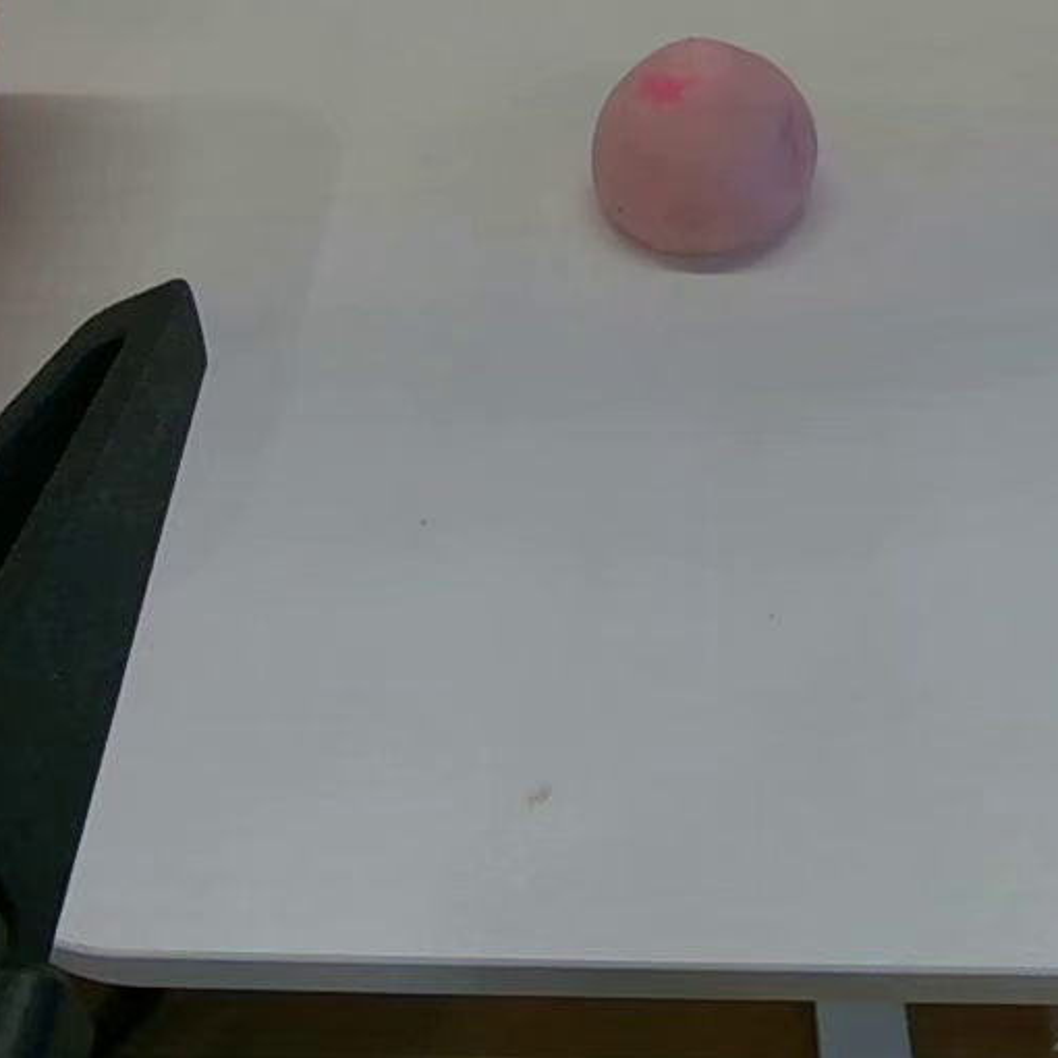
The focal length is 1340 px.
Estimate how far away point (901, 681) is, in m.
0.28
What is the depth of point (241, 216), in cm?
38.2
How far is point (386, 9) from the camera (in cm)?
46.1
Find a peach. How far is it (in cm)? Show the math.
Position in the image: (704, 152)
Edge pixels: (597, 119), (812, 191)
Apparent span = √((812 − 597)² + (191 − 119)²) = 227 px
Actual span ≈ 6.1 cm
Depth = focal length × actual span ÷ apparent span = 1340 × 6.1 ÷ 227 = 36.0 cm
